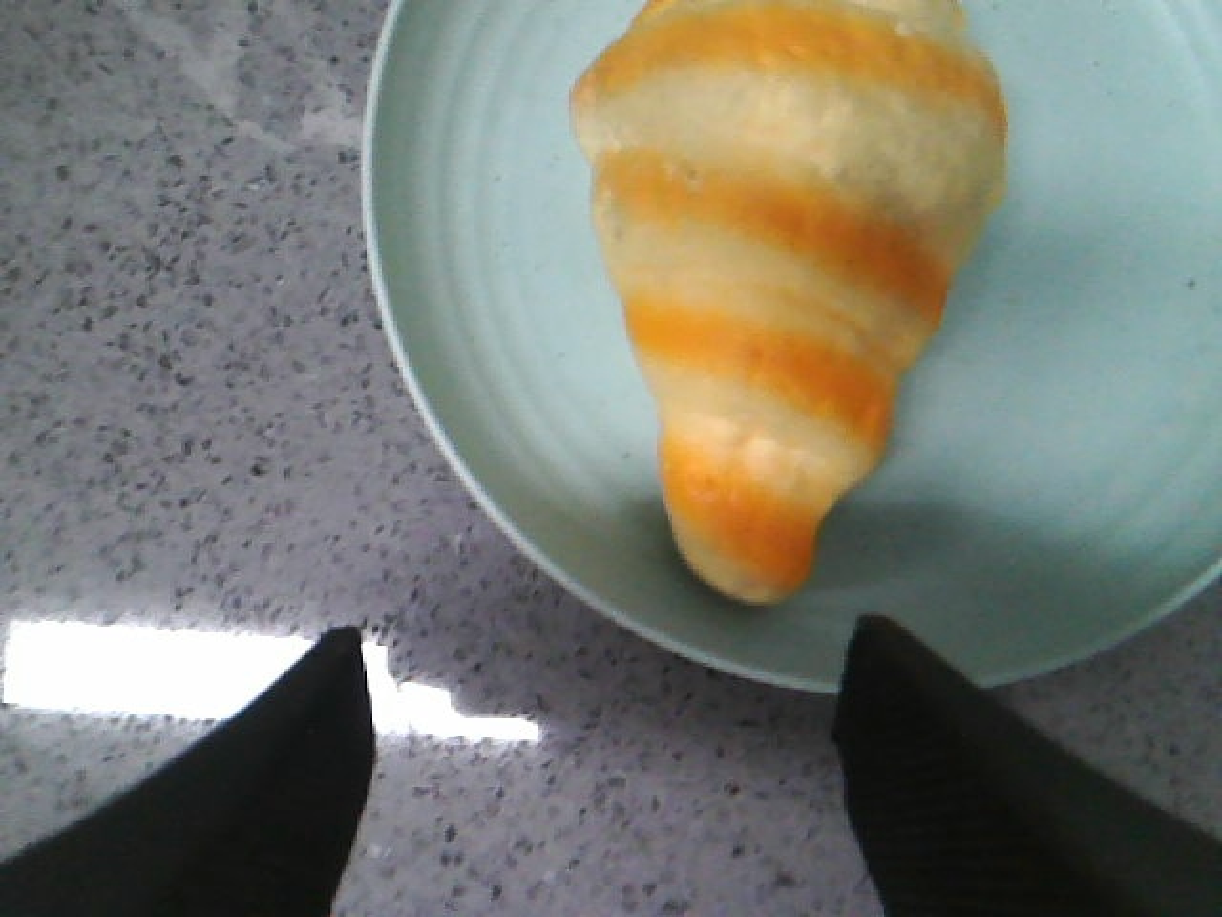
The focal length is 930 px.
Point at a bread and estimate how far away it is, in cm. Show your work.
Pixel: (793, 287)
Edge pixels: (625, 319), (972, 247)
Apparent size = √((972 - 625)² + (319 - 247)²) = 354 px
Actual size ≈ 6.8 cm
Distance = focal length × actual size / apparent size = 930 × 6.8 / 354 = 17.9 cm
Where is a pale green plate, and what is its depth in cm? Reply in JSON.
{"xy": [499, 409], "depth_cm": 19.6}
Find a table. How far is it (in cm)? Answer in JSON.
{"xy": [174, 669], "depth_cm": 20.1}
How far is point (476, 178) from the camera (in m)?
0.205
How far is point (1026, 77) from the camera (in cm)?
21.0
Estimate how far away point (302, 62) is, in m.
0.213
